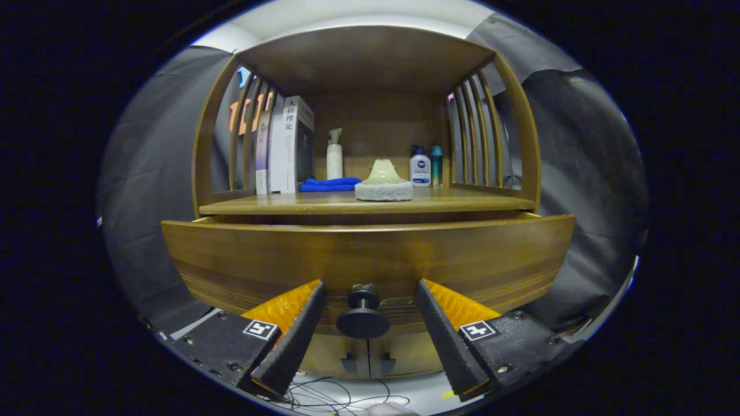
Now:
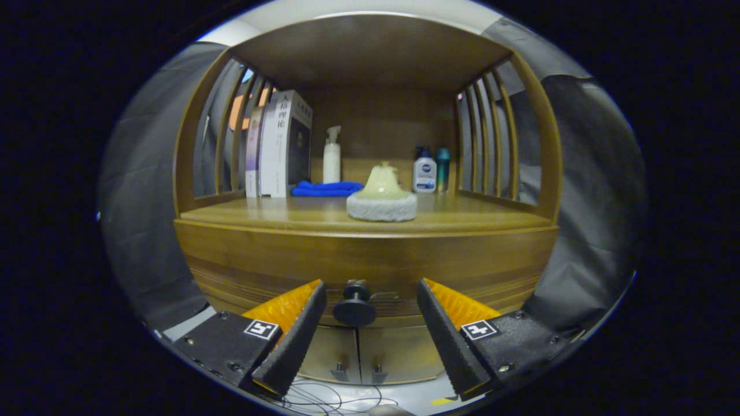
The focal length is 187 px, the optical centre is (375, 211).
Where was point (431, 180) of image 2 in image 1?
[426, 175]
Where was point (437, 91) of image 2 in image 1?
[429, 93]
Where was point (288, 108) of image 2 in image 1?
[295, 112]
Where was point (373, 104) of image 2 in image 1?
[370, 107]
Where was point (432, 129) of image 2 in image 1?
[425, 128]
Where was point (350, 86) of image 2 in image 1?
[348, 91]
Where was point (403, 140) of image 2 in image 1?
[399, 139]
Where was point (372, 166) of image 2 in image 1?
[372, 160]
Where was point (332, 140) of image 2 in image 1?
[334, 141]
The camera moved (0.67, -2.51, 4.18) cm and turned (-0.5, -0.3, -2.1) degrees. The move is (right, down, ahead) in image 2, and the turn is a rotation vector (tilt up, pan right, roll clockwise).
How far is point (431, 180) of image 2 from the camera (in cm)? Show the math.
In image 1: (426, 175)
Lens distortion: small
Without the rotation = (426, 175) rotated by (0.5, 0.3, 2.1) degrees = (428, 175)
Shift in y = 175 - 180 = -5 px, too small to triangulate
Depth ~ 47.0 cm
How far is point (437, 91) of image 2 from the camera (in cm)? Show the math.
In image 1: (429, 93)
Lens distortion: too large to triangulate
Depth ~ 42.9 cm
